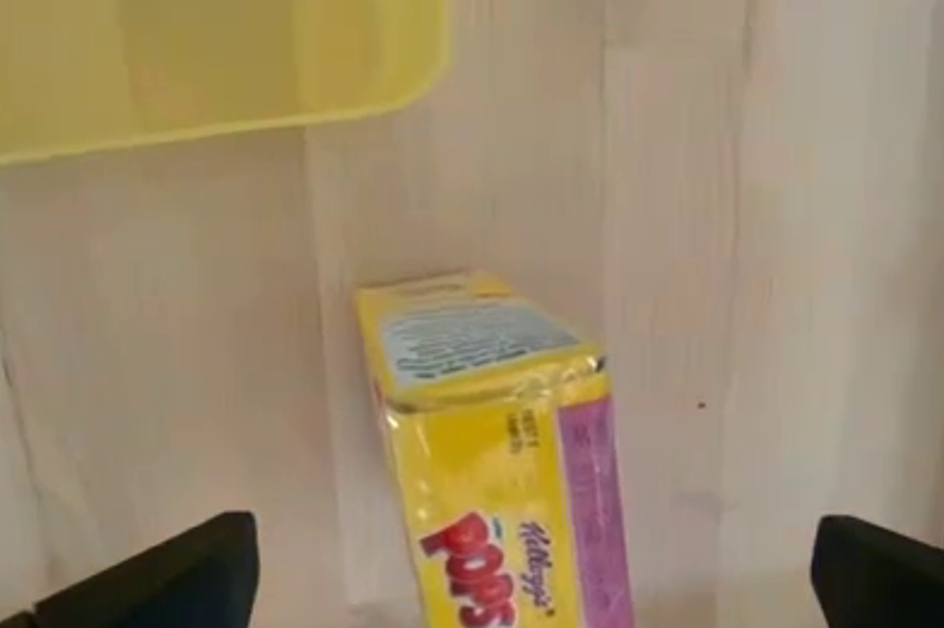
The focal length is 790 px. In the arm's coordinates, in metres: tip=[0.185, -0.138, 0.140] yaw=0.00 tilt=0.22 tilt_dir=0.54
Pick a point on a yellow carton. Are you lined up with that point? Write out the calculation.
Yellow carton: pixel (487, 374)
Going straight down, the gripper lands at: (496, 477)
Gap right in the image ≈ -0.001 m
Gap up in the image ≈ 0.018 m
Image right, in the arm's axes = (cos(yaw), sin(yaw)) = (cos(0.00), sin(0.00)) = (1.000, 0.000)
Image up, in the arm's axes = (-sin(yaw), cos(yaw)) = (0.000, 1.000)
Move = gap right × image right + gap up × image up = -0.001 × (1.000, 0.000) + 0.018 × (0.000, 1.000) = (-0.001, 0.018) m
Target = tip + move = (0.185, -0.138) + (-0.001, 0.018) = (0.184, -0.120) m
Distance to move = √((-0.001)² + 0.018²) = 0.018 m
Lined up (within 0.02 m)? 0.018 < 0.02, so yes
